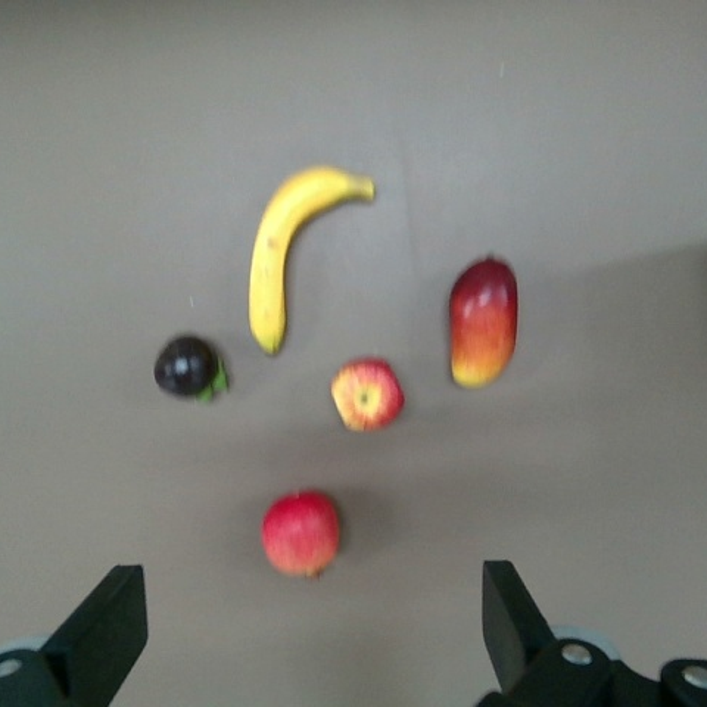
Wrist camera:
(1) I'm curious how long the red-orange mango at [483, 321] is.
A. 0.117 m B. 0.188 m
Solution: A
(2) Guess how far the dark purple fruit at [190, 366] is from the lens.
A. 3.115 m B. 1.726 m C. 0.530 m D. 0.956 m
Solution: C
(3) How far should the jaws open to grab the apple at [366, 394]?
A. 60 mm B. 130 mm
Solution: A
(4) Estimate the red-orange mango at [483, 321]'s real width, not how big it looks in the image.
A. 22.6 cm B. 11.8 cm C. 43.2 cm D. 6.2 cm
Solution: D
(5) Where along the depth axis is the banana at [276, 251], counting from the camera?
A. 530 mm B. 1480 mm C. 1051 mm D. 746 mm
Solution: A
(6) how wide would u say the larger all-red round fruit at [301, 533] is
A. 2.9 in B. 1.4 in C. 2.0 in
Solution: A
